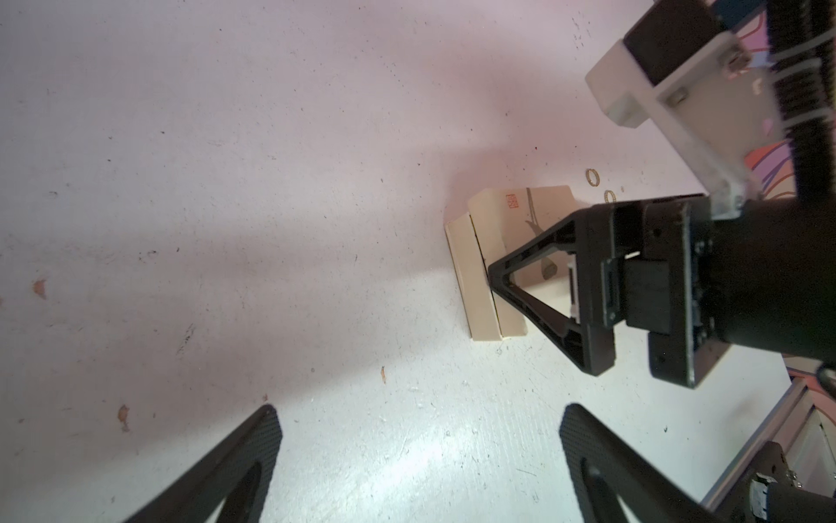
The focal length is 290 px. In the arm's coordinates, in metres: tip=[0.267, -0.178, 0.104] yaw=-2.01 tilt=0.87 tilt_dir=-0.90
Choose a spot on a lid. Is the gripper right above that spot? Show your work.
Lid: at (510, 216)
Where the gripper would land: (347, 390)
Gap right in the image ≈ 0.088 m
Gap up in the image ≈ 0.101 m
Image right, in the arm's axes = (cos(yaw), sin(yaw)) = (cos(-2.01), sin(-2.01)) = (-0.425, -0.905)
Image up, in the arm's axes = (-sin(yaw), cos(yaw)) = (0.905, -0.425)
Move = gap right × image right + gap up × image up = 0.088 × (-0.425, -0.905) + 0.101 × (0.905, -0.425) = (0.054, -0.123) m
Target = tip + move = (0.267, -0.178) + (0.054, -0.123) = (0.321, -0.301) m
Distance to move = √(0.054² + (-0.123)²) = 0.134 m
Lined up (within 0.02 m)? 0.134 ≥ 0.02, so no
